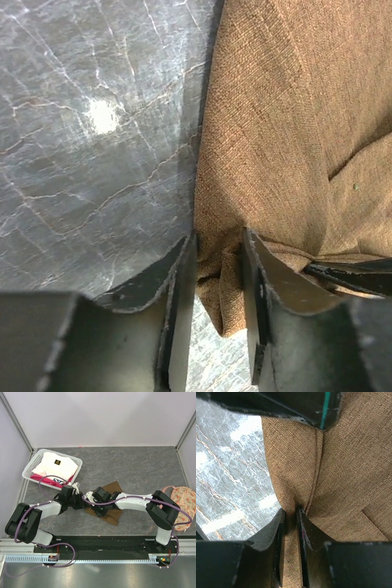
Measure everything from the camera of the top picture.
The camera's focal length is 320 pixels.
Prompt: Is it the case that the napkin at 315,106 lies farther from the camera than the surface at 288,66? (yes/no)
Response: yes

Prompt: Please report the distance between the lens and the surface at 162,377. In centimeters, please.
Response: around 7.2 cm

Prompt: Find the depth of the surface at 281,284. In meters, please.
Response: around 0.083 m

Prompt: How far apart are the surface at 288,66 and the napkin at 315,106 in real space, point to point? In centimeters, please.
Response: around 4.2 cm

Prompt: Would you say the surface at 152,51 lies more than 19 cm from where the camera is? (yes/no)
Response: no

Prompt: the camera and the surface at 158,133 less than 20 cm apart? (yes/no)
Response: yes

